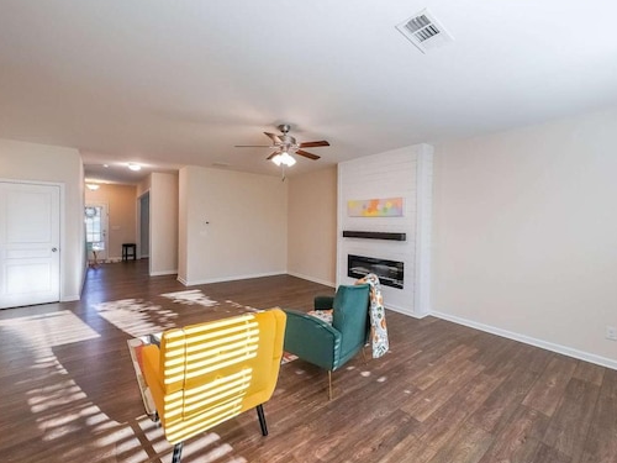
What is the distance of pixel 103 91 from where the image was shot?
2.84 meters

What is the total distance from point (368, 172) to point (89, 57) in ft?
13.9

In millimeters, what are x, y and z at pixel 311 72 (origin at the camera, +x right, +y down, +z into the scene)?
(26, -1343, 2449)

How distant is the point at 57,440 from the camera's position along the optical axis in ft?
6.33

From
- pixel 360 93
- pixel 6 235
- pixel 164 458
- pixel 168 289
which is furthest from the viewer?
pixel 168 289

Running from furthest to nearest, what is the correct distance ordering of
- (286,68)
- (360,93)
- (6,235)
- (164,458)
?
(6,235) > (360,93) > (286,68) > (164,458)

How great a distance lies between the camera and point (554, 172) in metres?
3.46

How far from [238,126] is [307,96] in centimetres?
128

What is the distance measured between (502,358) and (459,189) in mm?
2317

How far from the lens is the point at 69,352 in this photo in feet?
10.4

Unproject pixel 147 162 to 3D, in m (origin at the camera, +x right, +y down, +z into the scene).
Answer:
(-3.46, -1.48, 6.25)

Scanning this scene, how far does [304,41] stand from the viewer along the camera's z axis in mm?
2045

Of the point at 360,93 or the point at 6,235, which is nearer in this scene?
the point at 360,93

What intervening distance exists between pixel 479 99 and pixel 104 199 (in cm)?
1119

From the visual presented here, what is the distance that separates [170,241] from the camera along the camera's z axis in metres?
7.91

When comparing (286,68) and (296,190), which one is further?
(296,190)

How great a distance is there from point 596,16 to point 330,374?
3062mm

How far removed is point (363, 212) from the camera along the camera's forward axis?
5.50 meters

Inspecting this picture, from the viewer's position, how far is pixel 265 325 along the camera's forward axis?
70.0 inches

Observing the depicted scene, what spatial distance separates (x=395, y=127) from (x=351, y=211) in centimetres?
219

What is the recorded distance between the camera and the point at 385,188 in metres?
5.11

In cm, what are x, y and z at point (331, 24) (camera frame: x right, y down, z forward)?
(15, -133, 187)

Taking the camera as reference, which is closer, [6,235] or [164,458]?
[164,458]
